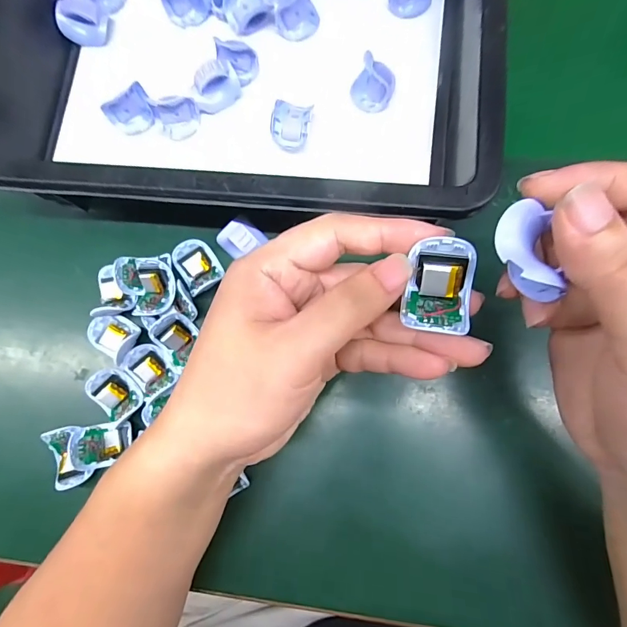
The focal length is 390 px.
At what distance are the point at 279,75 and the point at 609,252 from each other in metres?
0.311

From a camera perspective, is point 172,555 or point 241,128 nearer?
point 172,555

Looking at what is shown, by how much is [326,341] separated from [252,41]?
11.95 inches

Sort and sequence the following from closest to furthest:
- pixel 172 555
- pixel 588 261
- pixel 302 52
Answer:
pixel 588 261 → pixel 172 555 → pixel 302 52

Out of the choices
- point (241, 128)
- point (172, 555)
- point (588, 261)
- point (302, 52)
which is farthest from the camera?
point (241, 128)

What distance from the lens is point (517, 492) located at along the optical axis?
32.3cm

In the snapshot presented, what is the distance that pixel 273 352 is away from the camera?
161 mm

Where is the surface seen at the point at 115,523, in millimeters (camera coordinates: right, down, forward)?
(-94, 100, 187)

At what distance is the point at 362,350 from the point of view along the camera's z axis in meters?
0.190

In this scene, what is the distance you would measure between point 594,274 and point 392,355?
82mm

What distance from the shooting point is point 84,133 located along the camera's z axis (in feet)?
1.206

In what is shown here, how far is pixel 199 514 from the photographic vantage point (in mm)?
203

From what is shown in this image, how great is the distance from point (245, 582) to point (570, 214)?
29.1 cm

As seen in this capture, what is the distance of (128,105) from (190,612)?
508mm

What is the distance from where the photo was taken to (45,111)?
354 mm

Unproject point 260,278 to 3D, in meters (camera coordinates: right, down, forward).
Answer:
(-0.024, -0.016, 0.176)

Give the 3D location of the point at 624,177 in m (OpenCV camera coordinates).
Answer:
(0.117, -0.051, 0.149)

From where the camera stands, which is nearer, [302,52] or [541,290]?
[541,290]

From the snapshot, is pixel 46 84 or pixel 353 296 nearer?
pixel 353 296

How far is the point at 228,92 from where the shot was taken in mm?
317

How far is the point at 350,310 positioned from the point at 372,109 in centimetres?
22.3

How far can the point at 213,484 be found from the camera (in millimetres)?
196

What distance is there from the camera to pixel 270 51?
33.8 centimetres
